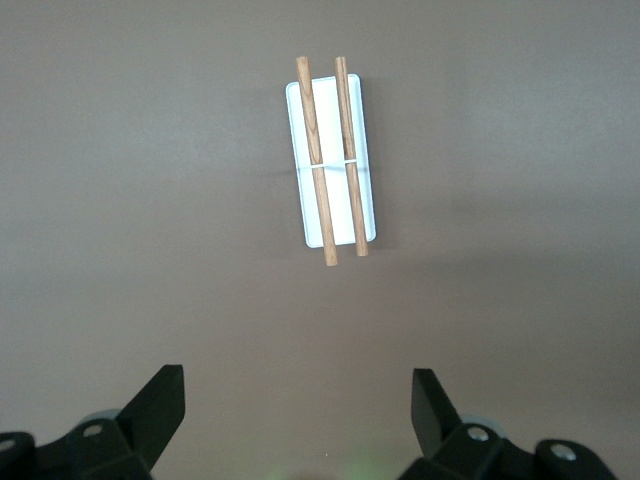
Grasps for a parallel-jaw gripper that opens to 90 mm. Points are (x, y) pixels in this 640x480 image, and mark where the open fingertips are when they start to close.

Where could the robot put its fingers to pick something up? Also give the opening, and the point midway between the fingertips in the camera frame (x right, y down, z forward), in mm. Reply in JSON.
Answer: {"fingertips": [[304, 168], [332, 164]], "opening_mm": 36, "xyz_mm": [-6, -96, 479]}

